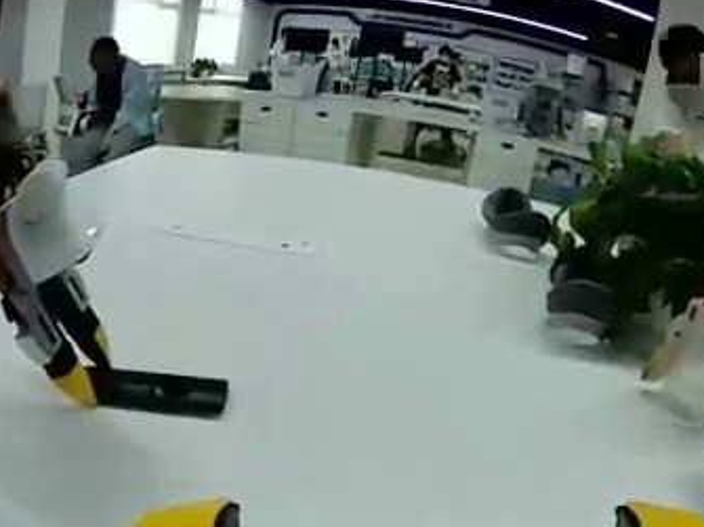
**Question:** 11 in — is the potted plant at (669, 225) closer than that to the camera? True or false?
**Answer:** false

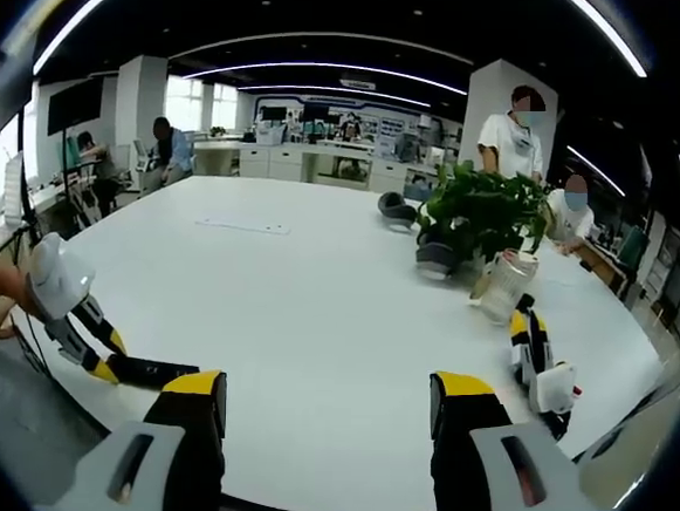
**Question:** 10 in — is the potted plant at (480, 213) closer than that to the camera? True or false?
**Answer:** false

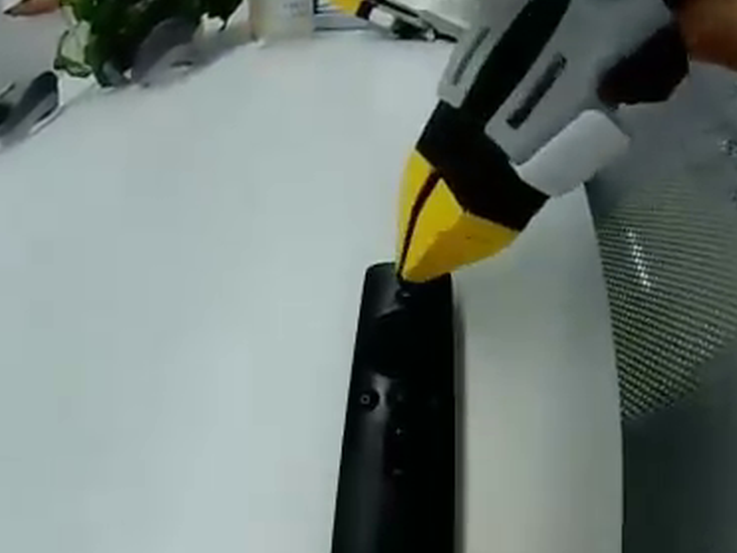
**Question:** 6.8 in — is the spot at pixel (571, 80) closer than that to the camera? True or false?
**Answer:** true

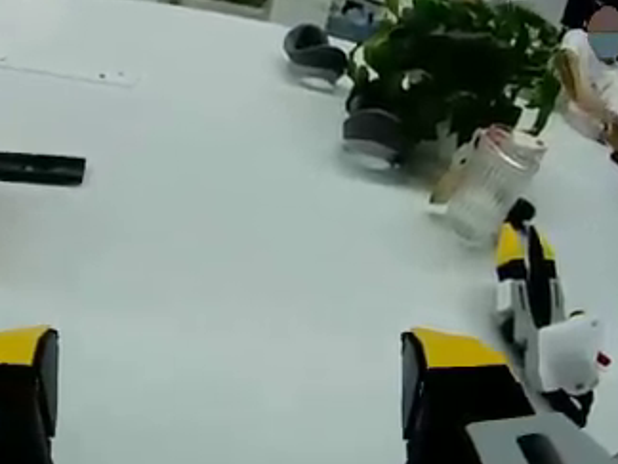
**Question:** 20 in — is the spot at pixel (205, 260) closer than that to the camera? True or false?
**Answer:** true

